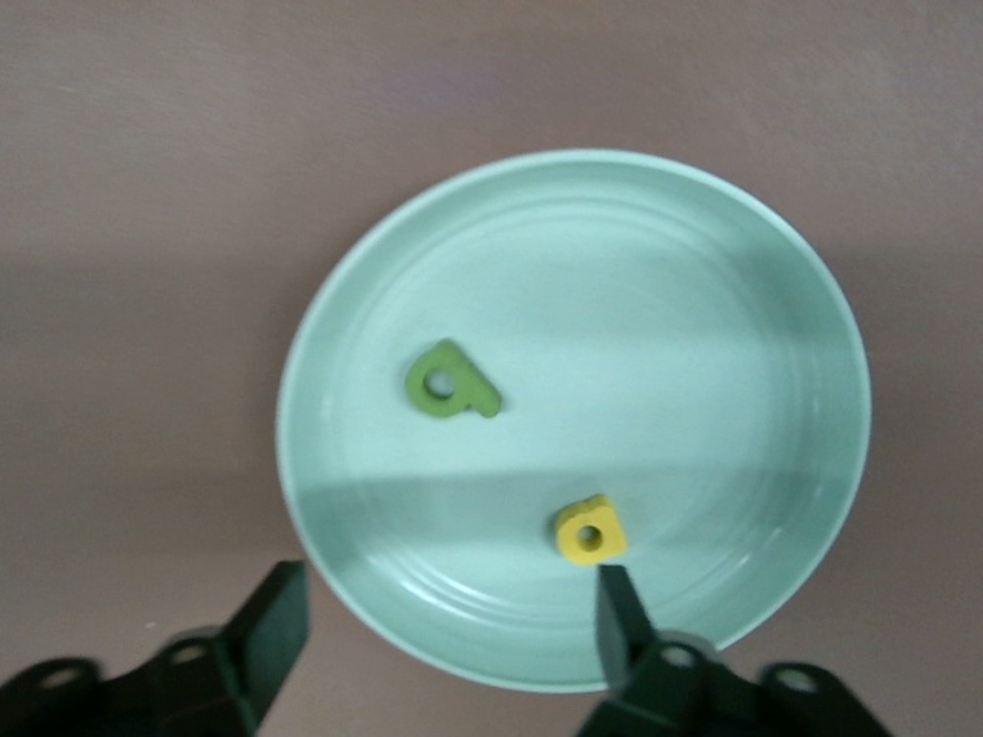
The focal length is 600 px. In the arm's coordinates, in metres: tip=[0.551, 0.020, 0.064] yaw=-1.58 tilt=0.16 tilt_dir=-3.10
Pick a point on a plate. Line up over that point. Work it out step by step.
Plate: pixel (664, 337)
Where the gripper would land: (463, 484)
Error right in the image ≈ 0.071 m
Error up in the image ≈ 0.057 m
Image right, in the arm's axes = (cos(yaw), sin(yaw)) = (cos(-1.58), sin(-1.58)) = (-0.009, -1.000)
Image up, in the arm's axes = (-sin(yaw), cos(yaw)) = (1.000, -0.009)
Move = error right × image right + error up × image up = 0.071 × (-0.009, -1.000) + 0.057 × (1.000, -0.009) = (0.056, -0.072) m
Target = tip + move = (0.551, 0.020) + (0.056, -0.072) = (0.607, -0.052) m
Distance to move = √(0.056² + (-0.072)²) = 0.091 m
Lined up before moving (within 0.02 m)? 0.091 ≥ 0.02, so no
